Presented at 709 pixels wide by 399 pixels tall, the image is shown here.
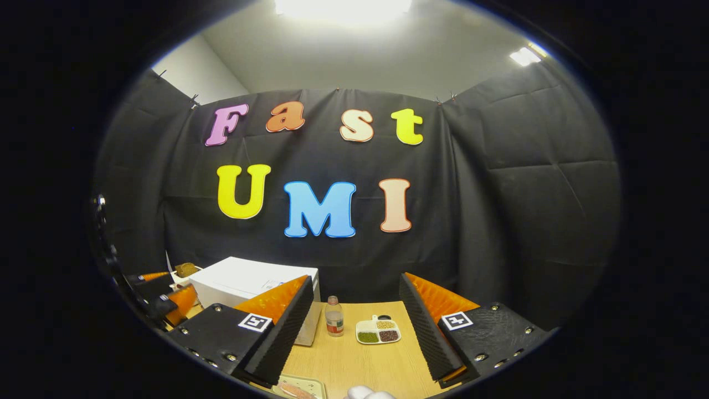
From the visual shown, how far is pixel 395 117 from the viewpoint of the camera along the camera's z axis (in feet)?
3.053

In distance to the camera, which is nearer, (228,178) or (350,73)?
(228,178)

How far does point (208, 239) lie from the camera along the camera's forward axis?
726mm

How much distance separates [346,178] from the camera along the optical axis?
2.831 ft

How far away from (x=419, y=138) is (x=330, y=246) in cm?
82.3

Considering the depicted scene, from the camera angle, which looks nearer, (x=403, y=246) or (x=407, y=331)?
(x=407, y=331)

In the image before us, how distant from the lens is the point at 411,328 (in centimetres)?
48.8

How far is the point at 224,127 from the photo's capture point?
0.784 metres

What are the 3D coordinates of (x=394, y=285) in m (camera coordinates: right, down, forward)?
(0.201, 0.480, 0.817)

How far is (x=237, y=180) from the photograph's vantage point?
78.8 cm

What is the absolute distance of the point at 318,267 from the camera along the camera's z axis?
2.621 feet

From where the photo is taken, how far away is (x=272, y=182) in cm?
81.5

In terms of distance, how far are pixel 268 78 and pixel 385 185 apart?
2.024 meters

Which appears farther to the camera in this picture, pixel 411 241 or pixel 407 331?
pixel 411 241

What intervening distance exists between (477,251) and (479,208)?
218 mm

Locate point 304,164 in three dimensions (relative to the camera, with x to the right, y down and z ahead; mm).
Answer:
(-254, -218, 845)

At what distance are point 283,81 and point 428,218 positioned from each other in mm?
2218

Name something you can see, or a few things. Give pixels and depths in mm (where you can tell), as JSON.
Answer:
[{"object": "red label", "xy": [333, 323], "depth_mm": 430}, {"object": "light wooden table", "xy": [360, 360]}]
